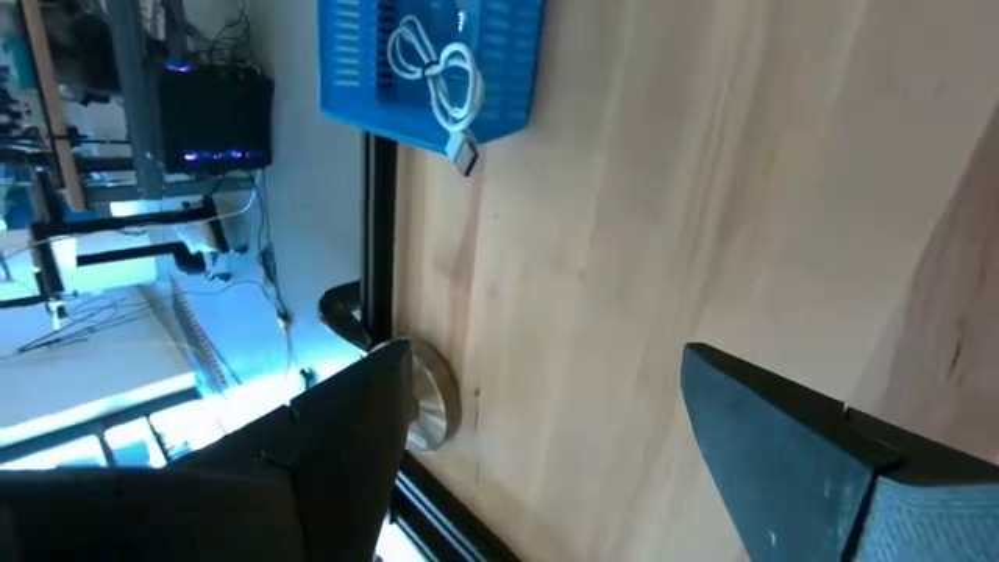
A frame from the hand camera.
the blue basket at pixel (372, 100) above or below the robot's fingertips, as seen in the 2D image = above
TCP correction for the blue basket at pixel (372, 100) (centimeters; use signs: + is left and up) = (10.2, 5.7)
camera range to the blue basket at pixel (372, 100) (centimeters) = 35.1
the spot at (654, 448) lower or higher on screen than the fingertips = lower
